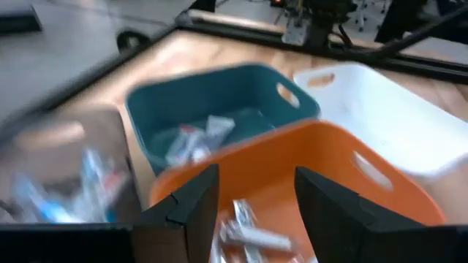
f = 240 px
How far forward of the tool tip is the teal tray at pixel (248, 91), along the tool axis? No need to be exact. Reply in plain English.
Still 268 millimetres.

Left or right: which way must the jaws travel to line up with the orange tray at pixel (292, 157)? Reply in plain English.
right

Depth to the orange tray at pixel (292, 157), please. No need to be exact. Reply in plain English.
Maybe 268 millimetres.

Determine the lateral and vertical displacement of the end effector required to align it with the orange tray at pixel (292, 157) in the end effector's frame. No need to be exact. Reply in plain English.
Shift 54 millimetres right and 61 millimetres down.

